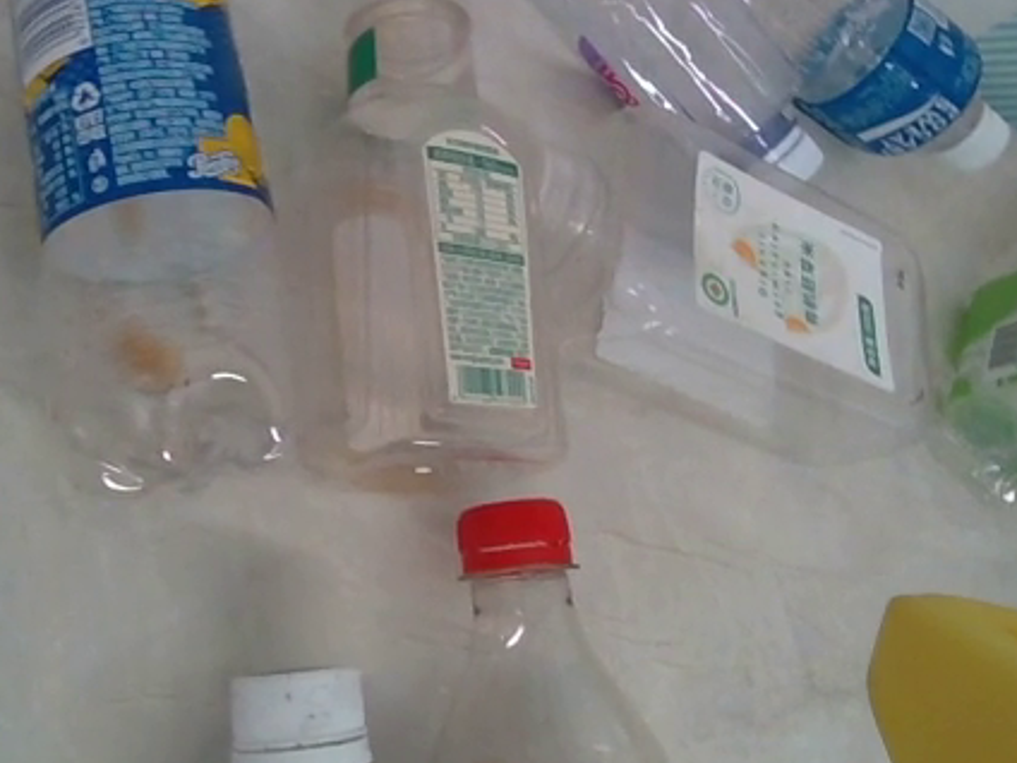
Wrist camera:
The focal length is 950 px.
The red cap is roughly 1.8 centimeters across.
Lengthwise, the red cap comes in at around 2.9 centimeters.
